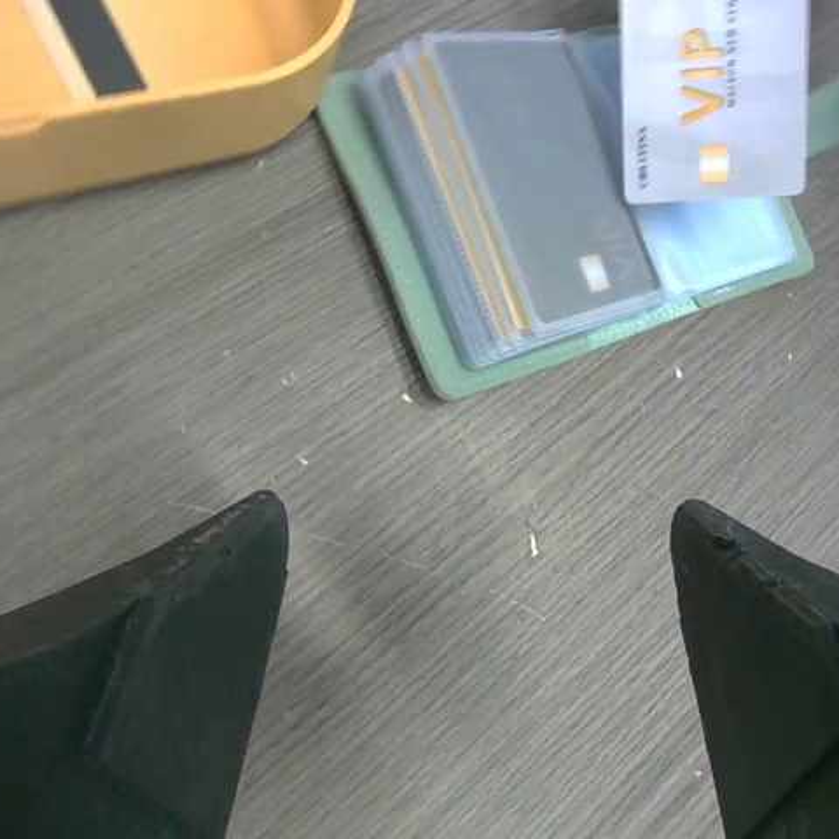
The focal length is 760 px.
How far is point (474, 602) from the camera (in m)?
0.216
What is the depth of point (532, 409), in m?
0.232
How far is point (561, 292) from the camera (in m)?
0.213
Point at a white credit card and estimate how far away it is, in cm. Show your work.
Position in the image: (714, 51)
Edges: (623, 102), (806, 102)
Size in pixels = 806 - 623 = 183 px
True size ~ 5.4 cm
Depth = focal length * true size / size in pixels = 760 * 5.4 / 183 = 22.4 cm
